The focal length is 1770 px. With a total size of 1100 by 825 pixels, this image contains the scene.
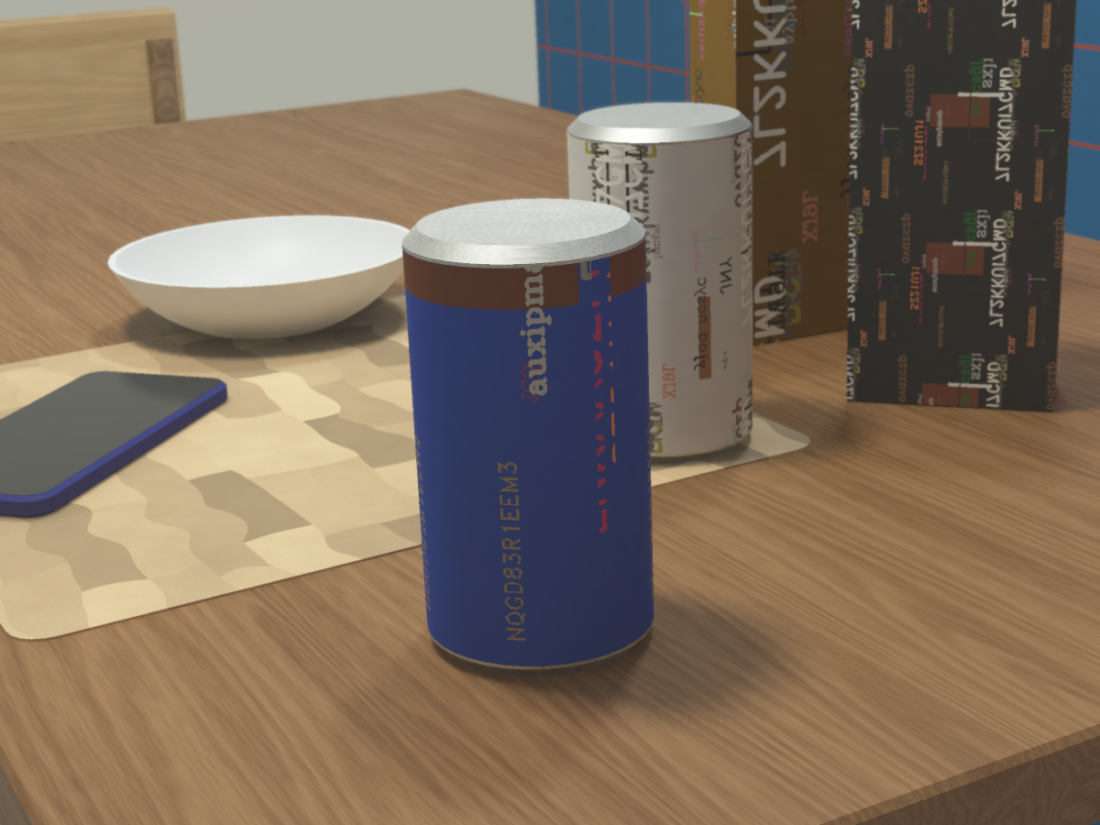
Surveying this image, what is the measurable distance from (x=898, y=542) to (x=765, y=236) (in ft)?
0.767

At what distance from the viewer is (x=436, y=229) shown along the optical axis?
473 millimetres

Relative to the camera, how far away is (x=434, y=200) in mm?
1118

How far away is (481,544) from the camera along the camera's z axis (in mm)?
478

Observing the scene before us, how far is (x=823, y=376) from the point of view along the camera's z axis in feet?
2.428

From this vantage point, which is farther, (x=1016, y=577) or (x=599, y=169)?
(x=599, y=169)

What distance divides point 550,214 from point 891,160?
0.229 metres

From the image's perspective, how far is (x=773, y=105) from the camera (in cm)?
75.5

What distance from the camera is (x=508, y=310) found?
0.454 metres

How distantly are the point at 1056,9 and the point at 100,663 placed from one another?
40.0cm

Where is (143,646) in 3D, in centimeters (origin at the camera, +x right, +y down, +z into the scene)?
(-11.9, 6.8, 51.9)

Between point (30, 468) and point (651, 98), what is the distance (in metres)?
0.911

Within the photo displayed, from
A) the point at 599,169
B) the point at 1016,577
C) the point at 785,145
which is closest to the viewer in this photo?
the point at 1016,577

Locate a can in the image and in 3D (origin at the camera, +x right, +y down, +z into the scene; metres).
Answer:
(532, 432), at (-0.005, 0.005, 0.464)

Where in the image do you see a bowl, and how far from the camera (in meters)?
(263, 263), 0.903 meters

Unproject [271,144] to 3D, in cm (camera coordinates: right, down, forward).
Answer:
(-21.0, -20.3, 134.1)

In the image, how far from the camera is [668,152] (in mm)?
606

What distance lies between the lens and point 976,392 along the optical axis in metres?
0.690
